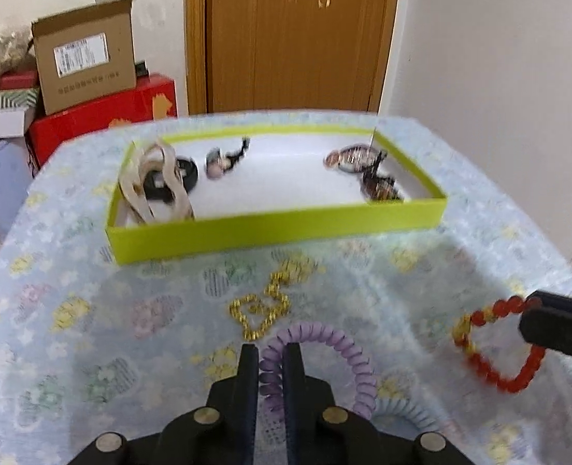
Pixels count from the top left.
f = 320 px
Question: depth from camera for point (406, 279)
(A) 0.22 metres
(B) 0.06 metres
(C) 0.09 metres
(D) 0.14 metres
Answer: (A) 0.22 metres

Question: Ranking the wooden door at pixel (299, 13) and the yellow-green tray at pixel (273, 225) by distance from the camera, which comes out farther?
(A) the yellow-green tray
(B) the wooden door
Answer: (B) the wooden door

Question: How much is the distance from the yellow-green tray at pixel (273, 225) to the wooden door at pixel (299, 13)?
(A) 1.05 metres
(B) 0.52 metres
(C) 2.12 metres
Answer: (A) 1.05 metres

